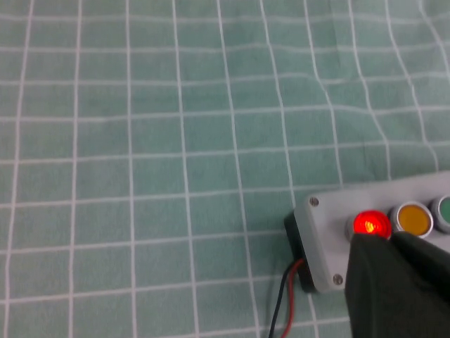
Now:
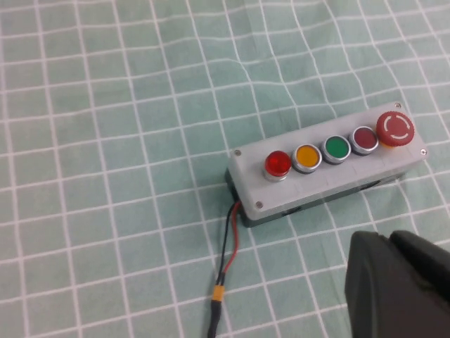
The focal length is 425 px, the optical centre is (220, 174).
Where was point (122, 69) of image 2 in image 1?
[172, 72]
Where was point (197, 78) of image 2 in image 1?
[264, 94]
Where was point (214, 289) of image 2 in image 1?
out of view
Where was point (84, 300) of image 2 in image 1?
out of view
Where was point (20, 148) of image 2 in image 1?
[30, 155]
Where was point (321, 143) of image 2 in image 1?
[431, 202]
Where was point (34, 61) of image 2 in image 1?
[66, 51]
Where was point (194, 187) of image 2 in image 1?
[244, 231]
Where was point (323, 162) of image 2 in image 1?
[434, 229]
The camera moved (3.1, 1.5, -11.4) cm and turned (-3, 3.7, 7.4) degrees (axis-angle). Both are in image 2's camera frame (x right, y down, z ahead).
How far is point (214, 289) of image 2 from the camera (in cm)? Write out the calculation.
Same point in image 1: out of view, so can't triangulate
Depth: about 43.7 cm
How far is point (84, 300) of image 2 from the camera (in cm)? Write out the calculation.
Same point in image 1: out of view, so can't triangulate
Depth: about 42.8 cm
